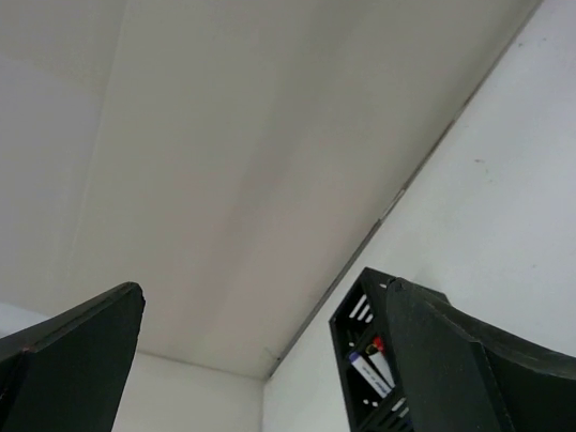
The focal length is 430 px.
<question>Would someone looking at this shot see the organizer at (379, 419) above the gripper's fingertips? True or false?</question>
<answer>false</answer>
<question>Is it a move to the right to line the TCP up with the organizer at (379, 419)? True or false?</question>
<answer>true</answer>
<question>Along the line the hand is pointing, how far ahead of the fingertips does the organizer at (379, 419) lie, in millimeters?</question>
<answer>49 millimeters</answer>
